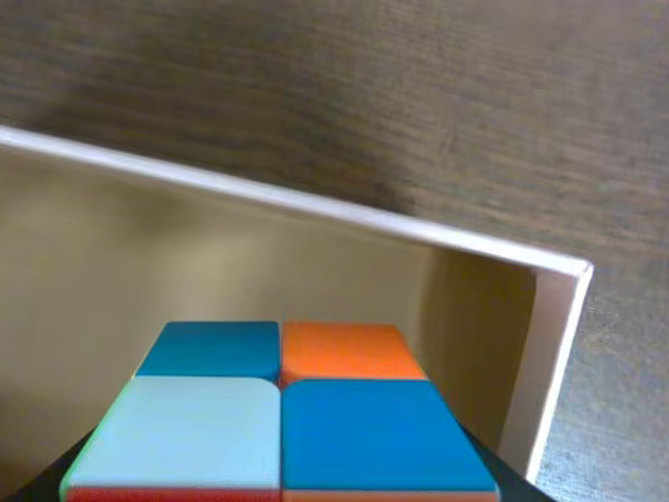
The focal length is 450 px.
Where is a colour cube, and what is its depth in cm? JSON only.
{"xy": [206, 438], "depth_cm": 6.5}
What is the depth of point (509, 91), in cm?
17.4
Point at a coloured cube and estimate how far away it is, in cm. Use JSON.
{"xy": [377, 446], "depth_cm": 6.4}
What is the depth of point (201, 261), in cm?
18.3
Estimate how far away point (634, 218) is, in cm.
17.3
